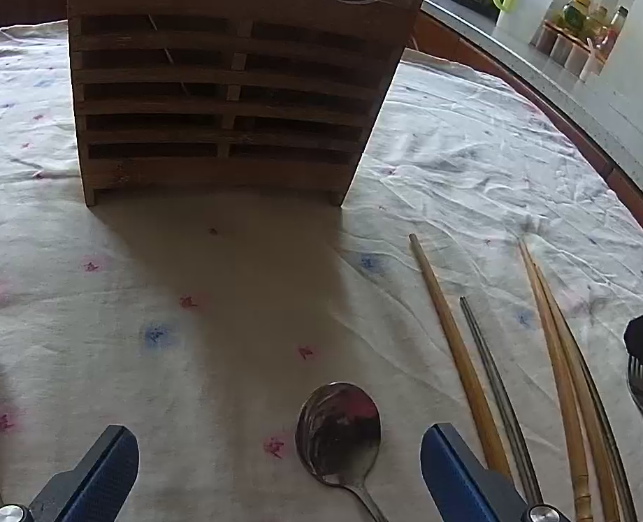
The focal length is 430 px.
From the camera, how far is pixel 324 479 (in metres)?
0.129

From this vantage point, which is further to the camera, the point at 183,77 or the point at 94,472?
the point at 183,77

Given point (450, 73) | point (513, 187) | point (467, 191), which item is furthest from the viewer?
point (450, 73)

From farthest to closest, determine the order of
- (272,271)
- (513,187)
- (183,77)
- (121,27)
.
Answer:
(513,187), (272,271), (183,77), (121,27)

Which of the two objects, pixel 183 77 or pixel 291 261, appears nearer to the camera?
pixel 183 77

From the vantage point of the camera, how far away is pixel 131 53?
0.487 feet

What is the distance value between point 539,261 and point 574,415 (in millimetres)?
117

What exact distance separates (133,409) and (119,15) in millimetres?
148

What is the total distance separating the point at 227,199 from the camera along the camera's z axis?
0.217m

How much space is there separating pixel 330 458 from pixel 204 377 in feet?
0.172

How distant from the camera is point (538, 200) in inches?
13.33

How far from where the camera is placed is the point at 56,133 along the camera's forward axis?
0.738 ft

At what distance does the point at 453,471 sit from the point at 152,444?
93 millimetres

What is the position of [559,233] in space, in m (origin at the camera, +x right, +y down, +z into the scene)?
(0.192, -0.027, 0.311)

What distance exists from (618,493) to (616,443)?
1.18 inches

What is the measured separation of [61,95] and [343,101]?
0.703ft

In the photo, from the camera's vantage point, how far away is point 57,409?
4.66 inches

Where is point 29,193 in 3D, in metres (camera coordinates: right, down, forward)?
(-0.148, -0.040, 0.183)

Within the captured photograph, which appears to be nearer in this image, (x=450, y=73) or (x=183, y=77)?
(x=183, y=77)

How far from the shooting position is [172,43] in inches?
5.93

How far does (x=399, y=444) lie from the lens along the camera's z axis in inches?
5.84

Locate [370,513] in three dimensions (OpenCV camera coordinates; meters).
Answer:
(0.018, 0.084, 0.126)

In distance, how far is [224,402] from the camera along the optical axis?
14.1cm
